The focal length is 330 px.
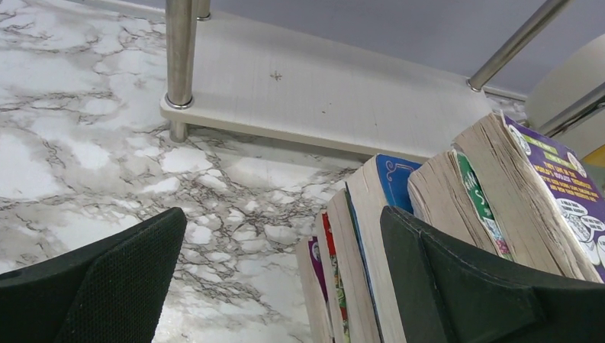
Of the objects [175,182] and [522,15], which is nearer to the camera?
[175,182]

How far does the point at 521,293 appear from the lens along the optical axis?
5.9 cm

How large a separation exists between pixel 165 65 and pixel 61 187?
0.722 feet

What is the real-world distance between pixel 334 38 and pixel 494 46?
319mm

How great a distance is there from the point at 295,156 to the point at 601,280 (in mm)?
343

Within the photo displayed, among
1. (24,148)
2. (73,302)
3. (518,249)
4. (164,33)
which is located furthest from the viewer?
(164,33)

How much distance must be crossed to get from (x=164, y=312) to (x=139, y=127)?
8.73 inches

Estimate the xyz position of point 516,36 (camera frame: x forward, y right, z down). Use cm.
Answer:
(49.7, 32.2, -20.3)

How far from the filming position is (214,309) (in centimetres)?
32.6

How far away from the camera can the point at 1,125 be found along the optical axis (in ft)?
1.16

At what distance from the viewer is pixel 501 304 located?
0.213ft

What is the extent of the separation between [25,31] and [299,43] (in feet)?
1.19

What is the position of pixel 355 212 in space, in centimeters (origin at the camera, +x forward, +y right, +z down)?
(27.0, 4.3, 3.3)

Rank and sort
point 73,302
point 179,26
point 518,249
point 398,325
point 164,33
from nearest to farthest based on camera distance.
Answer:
point 73,302, point 518,249, point 398,325, point 179,26, point 164,33

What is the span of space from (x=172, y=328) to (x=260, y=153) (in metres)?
0.23

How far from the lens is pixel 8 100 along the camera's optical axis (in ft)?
1.21

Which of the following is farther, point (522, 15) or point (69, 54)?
point (522, 15)

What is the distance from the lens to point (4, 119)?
35.7 cm

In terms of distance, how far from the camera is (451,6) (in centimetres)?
56.8

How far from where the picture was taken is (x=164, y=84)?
450mm

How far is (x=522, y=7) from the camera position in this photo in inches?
22.74

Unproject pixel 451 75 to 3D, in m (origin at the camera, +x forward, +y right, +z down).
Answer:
(0.570, 0.256, -0.166)

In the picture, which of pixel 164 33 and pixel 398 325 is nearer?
pixel 398 325
